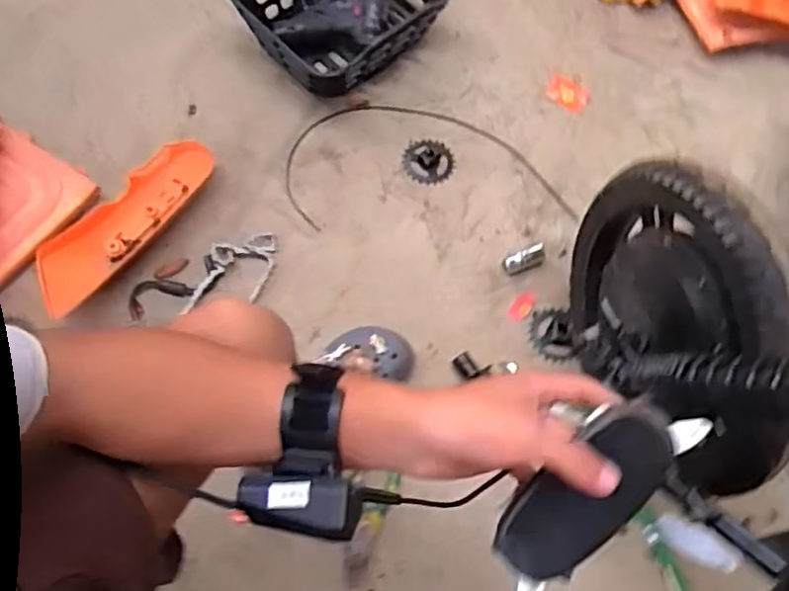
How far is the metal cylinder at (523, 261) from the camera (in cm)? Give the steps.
Edge pixels: (502, 269), (544, 251)
Physical span ≈ 7.2 cm
Span in pixels = √((544 - 502)² + (269 - 251)²) = 46 px
Focal length ≈ 660 px
Distance = focal length × physical span / span in pixels = 660 × 7.2 / 46 = 103.3 cm
